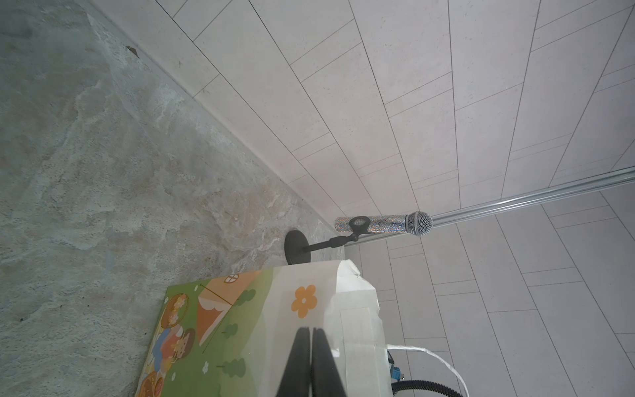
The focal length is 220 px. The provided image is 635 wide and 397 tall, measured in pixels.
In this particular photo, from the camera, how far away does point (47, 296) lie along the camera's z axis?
22.0 cm

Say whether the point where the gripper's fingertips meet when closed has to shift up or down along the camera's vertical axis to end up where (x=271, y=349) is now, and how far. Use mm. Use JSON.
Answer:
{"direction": "down", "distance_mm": 49}

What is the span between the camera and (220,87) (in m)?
0.455

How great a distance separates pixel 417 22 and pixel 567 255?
769 mm

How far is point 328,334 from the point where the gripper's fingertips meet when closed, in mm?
75

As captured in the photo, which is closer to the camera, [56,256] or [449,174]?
[56,256]

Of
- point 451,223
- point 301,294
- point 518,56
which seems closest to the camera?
point 301,294

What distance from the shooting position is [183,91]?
43.6 cm

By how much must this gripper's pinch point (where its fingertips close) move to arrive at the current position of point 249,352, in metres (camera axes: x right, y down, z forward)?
(-0.046, 0.056, 0.086)

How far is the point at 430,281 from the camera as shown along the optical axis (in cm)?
80.7

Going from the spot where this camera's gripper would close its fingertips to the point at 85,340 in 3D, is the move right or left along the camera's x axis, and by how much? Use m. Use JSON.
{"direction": "left", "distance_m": 0.236}

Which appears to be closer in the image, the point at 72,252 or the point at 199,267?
the point at 72,252

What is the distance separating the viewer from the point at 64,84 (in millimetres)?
276

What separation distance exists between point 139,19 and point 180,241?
0.345m

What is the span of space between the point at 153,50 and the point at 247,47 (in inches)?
6.60

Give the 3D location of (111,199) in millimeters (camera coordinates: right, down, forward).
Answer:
(-254, -15, 287)

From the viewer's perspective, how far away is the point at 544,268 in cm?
66.4

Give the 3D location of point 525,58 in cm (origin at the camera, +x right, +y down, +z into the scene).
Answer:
(40.6, -26.7, 41.0)

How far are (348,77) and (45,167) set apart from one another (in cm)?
46.6

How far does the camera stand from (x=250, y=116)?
0.511 metres

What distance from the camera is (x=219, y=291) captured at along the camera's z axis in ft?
0.810

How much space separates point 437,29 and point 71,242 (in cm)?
59.4

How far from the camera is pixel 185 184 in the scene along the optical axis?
0.383 meters

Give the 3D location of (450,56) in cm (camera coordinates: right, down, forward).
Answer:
(26.5, -26.9, 40.8)

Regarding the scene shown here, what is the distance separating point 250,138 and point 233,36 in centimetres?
21.1

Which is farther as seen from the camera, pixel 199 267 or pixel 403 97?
pixel 403 97

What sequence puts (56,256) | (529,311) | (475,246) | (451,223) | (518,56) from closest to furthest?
(56,256) < (518,56) < (529,311) < (475,246) < (451,223)
